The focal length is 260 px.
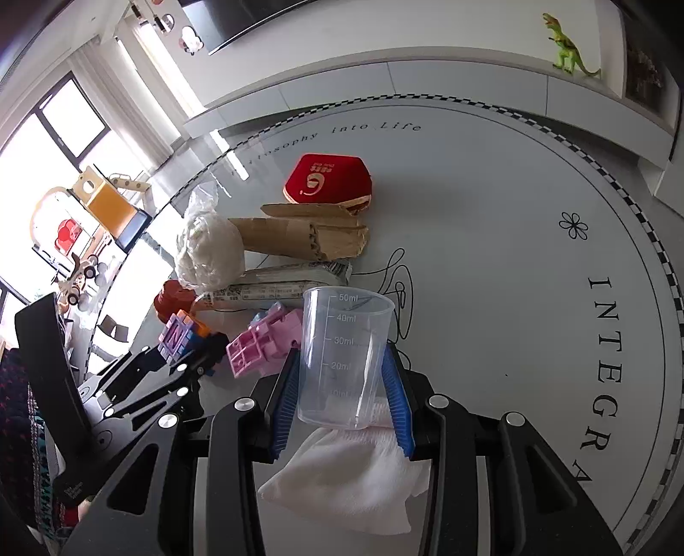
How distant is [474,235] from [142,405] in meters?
0.25

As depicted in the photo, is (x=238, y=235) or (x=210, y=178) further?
(x=210, y=178)

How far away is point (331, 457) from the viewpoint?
119 mm

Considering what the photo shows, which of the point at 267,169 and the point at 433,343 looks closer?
the point at 433,343

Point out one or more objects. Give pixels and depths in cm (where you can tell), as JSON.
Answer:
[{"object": "table", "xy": [512, 257], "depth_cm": 15.5}, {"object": "cube", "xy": [177, 336], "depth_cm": 15.8}, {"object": "clear measuring cup", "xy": [346, 355]}, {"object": "packet", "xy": [282, 285], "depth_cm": 16.7}, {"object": "pink block", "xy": [260, 347], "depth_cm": 14.6}, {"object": "bag", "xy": [209, 252], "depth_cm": 14.8}]

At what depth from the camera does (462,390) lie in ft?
0.42

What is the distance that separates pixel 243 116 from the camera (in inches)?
54.77

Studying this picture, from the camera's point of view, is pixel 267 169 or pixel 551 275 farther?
pixel 267 169

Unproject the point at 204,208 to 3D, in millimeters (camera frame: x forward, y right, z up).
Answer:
(168, -102, 60)

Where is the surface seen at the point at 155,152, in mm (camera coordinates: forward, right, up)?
(2290, -2306, 1688)

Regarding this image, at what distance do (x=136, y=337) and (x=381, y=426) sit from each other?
0.966 feet

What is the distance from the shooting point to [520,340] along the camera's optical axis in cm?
12.8

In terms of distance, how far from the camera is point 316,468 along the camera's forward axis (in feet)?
0.38

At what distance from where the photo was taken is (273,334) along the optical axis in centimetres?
14.8

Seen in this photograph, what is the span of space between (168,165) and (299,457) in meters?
3.33

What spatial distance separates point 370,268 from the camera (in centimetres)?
18.8

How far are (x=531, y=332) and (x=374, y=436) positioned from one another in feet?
0.36

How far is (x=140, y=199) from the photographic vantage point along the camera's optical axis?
6.686ft
